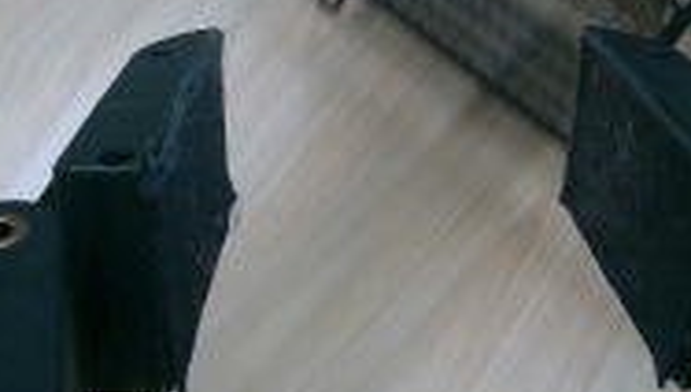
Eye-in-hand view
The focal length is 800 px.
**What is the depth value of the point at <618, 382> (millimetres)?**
around 231 millimeters

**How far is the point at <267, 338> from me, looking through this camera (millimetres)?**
around 218 millimeters

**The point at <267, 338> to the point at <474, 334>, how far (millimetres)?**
around 58 millimeters

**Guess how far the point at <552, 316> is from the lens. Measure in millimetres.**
around 237 millimeters

